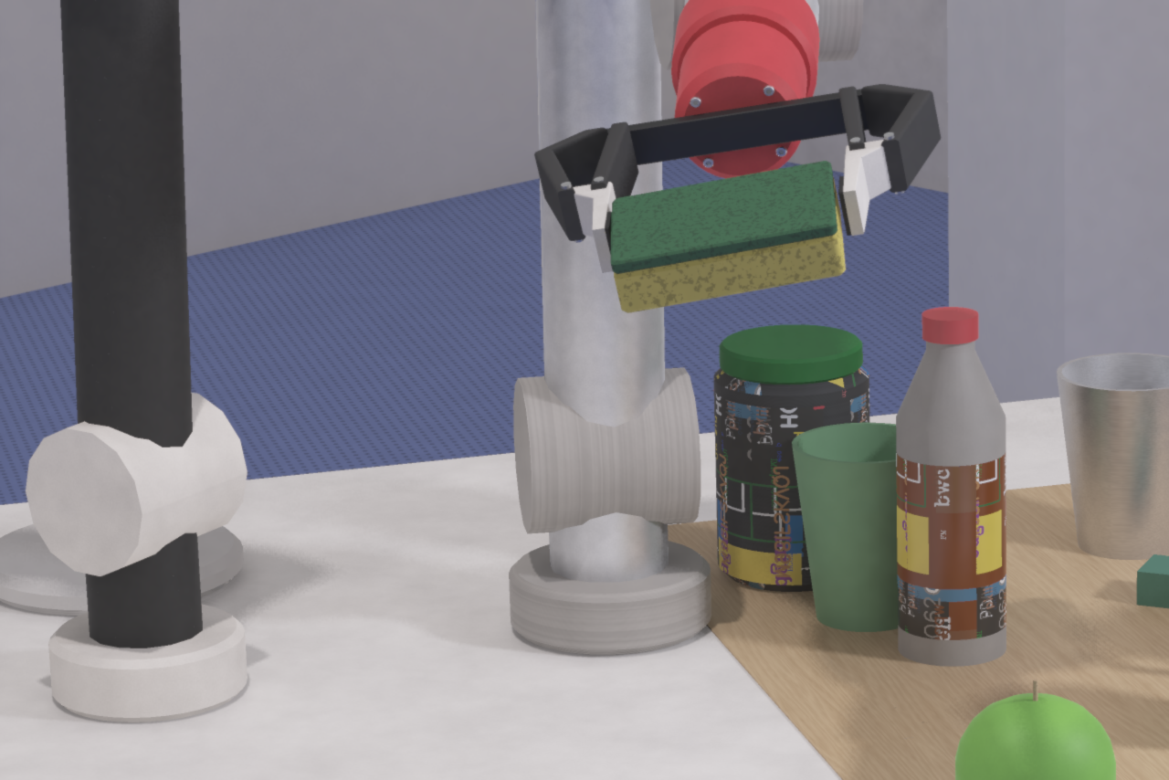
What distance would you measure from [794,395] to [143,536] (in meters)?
0.393

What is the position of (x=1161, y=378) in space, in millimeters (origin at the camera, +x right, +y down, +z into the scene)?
(340, -7, 2363)

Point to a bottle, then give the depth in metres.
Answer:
(951, 501), 2.137 metres

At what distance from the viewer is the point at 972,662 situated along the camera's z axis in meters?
2.162

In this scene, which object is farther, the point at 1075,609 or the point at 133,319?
the point at 1075,609

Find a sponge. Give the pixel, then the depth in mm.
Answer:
[726,237], 1707 mm

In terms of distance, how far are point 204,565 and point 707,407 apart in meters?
2.727

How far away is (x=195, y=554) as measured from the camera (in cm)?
213.8

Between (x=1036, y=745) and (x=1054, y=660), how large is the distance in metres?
0.291

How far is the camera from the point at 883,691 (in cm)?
212.6

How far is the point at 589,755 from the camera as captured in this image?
2.051 meters

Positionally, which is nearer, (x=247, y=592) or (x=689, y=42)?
(x=689, y=42)

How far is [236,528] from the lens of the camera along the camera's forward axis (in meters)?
2.447

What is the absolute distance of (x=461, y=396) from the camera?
200.88 inches

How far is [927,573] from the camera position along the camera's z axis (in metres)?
2.152

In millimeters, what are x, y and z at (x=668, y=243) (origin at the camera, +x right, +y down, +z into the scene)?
(36, -63, 1713)

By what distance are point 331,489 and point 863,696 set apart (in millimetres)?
514

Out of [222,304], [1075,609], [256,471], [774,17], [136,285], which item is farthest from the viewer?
[222,304]

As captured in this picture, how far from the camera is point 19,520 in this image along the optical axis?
247.7cm
